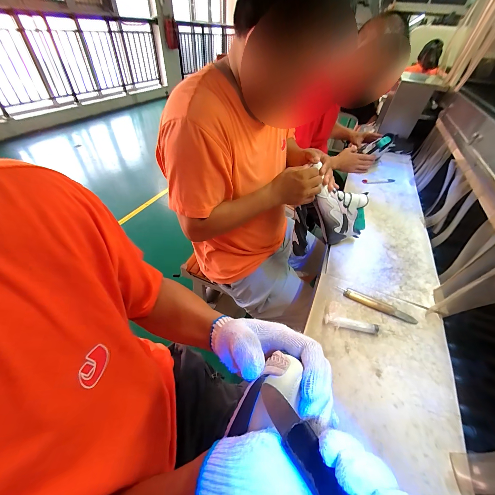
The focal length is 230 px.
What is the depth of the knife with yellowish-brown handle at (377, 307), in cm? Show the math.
Edges: (342, 291), (418, 321)
Physical size ≈ 20.0 cm
Apparent size = sqrt((418 - 342)^2 + (321 - 291)^2) = 82 px
Depth = focal length * physical size / apparent size = 230 * 20.0 / 82 = 56.1 cm
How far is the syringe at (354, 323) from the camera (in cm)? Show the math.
Edges: (324, 318), (378, 331)
Physical size ≈ 12.6 cm
Apparent size = sqrt((378 - 324)^2 + (331 - 318)^2) = 56 px
Depth = focal length * physical size / apparent size = 230 * 12.6 / 56 = 51.8 cm
